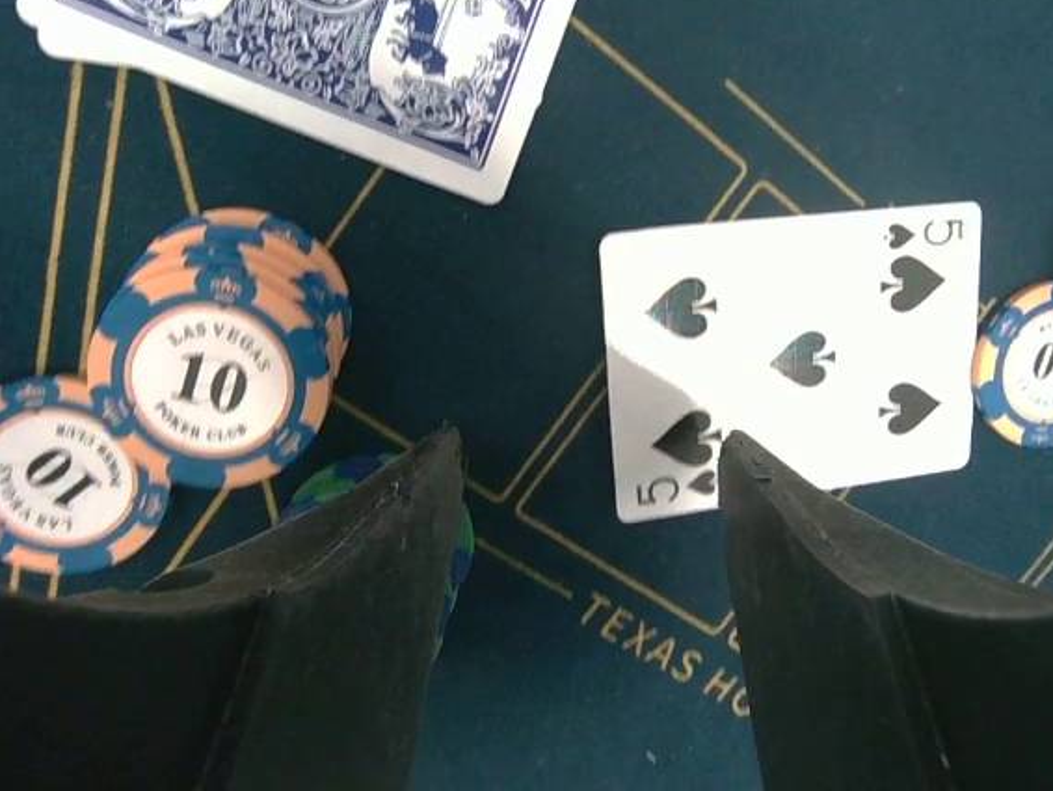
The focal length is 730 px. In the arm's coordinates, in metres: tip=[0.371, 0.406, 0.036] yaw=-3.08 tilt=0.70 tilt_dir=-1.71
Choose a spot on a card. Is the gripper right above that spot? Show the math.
Card: pixel (400, 45)
Spot straight below the gripper: (580, 434)
Offset right in the picture ~ -0.034 m
Offset up in the picture ~ 0.078 m
Picture right, in the arm's axes = (cos(yaw), sin(yaw)) = (cos(-3.08), sin(-3.08)) = (-0.998, -0.062)
Picture up, in the arm's axes = (-sin(yaw), cos(yaw)) = (0.062, -0.998)
Move = offset right * picture right + offset up * picture up = -0.034 * (-0.998, -0.062) + 0.078 * (0.062, -0.998) = (0.039, -0.076) m
Goal = tip + move = (0.371, 0.406) + (0.039, -0.076) = (0.410, 0.330) m
Distance to move = sqrt(0.039**2 + (-0.076)**2) = 0.085 m
Lined up (within 0.02 m)? 0.085 >= 0.02, so no
